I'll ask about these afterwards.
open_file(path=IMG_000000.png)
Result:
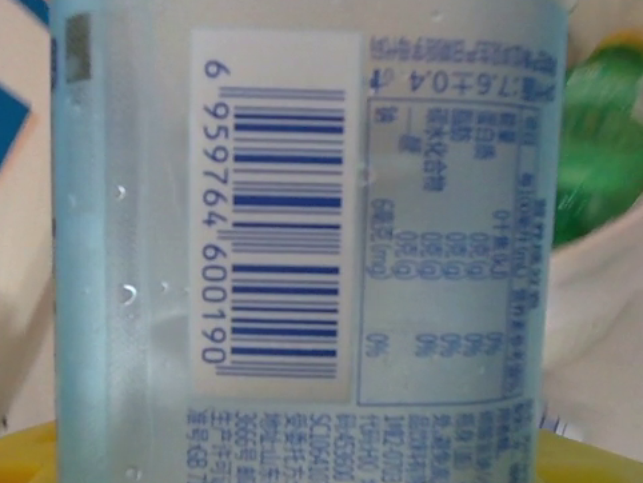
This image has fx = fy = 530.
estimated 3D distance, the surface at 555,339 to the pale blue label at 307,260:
31.5 centimetres.
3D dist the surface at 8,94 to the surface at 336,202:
77.5 centimetres.
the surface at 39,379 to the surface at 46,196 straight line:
26.5 centimetres.
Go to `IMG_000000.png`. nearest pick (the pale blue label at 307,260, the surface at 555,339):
The pale blue label at 307,260.
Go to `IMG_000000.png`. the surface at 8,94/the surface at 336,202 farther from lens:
The surface at 8,94.
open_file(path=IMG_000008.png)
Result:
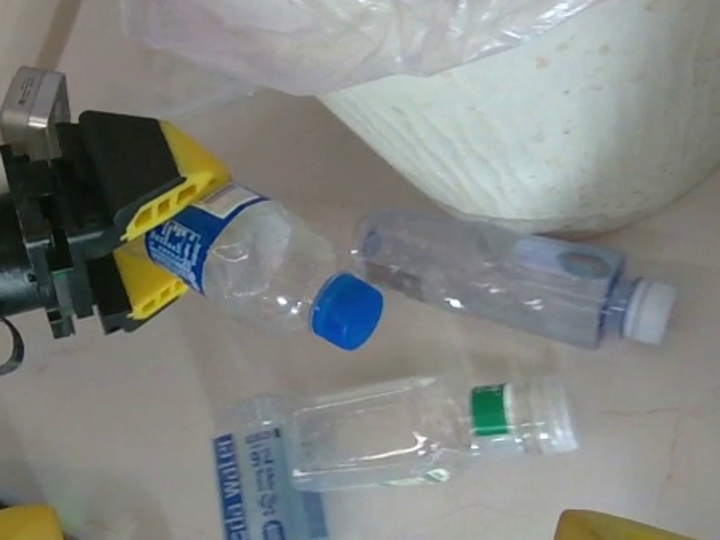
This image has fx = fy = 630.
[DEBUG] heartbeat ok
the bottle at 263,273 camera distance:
27.3 centimetres.
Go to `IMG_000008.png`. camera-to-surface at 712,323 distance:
35.2 centimetres.
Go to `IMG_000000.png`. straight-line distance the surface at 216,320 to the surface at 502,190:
3.4 centimetres.
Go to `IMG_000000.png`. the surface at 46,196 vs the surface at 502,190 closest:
The surface at 502,190.
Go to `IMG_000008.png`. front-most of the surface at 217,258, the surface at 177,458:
The surface at 217,258.
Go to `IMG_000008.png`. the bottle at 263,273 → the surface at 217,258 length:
2.2 centimetres.
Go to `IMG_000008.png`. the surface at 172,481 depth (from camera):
46.3 centimetres.
